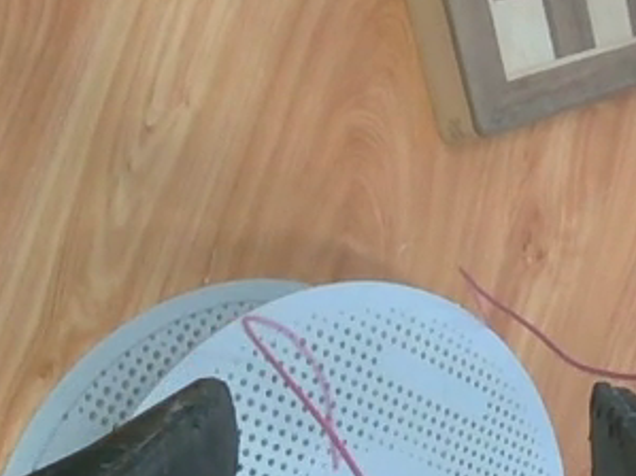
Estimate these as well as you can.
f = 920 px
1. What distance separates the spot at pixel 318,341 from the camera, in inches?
Estimated at 11.1 inches.
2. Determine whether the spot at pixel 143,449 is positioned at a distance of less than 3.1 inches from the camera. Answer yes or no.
no
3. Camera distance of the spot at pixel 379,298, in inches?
Depth: 11.6 inches.
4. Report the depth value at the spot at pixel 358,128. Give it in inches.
Depth: 14.8 inches.
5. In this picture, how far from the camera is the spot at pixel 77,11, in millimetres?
That's 315 millimetres.
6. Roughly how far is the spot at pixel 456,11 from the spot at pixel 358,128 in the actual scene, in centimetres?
My estimate is 6.2 centimetres.
